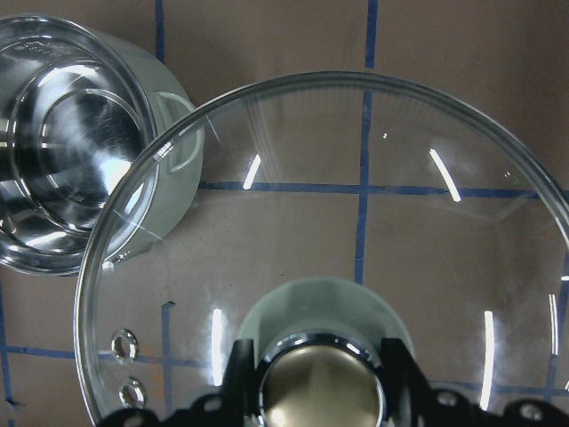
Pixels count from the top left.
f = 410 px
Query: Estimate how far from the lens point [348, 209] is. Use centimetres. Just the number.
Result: 48.7
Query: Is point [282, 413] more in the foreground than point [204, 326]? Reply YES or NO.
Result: YES
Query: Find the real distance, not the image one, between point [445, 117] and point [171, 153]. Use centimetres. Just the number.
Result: 13.0
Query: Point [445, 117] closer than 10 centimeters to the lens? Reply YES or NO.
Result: NO
